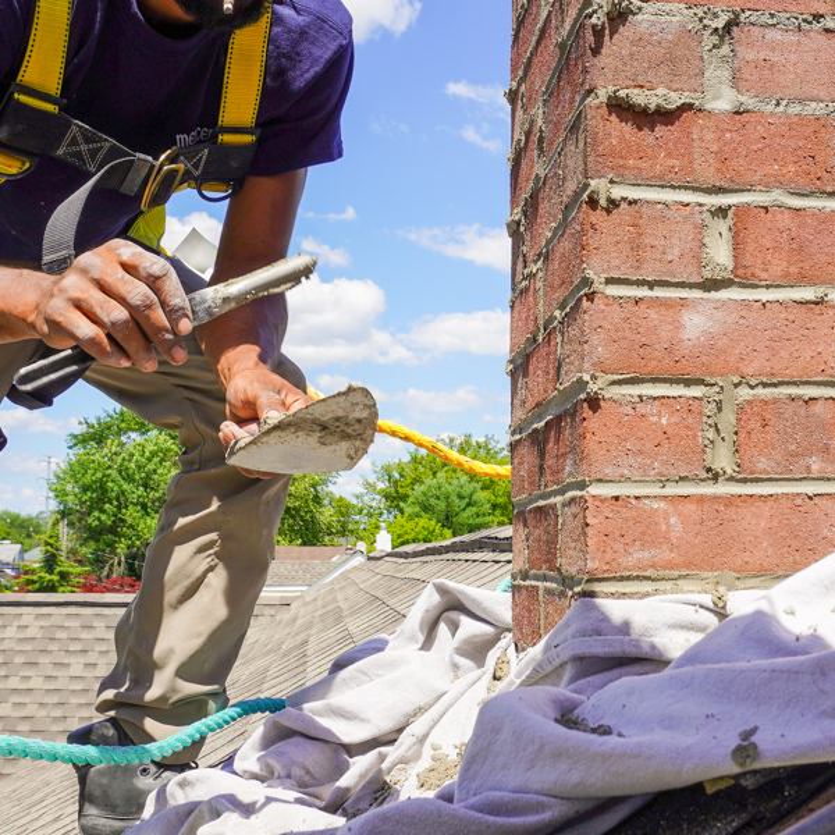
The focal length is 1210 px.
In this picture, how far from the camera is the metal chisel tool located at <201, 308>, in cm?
About 90.0 centimetres.
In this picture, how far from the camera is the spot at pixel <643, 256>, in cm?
About 77.7 centimetres.
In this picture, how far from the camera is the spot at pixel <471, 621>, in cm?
About 93.9 centimetres.
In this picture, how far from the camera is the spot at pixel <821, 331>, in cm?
About 77.3 centimetres.
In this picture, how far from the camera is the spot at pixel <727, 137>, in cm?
About 78.4 centimetres.
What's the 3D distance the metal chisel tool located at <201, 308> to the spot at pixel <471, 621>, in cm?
About 31.6 centimetres.
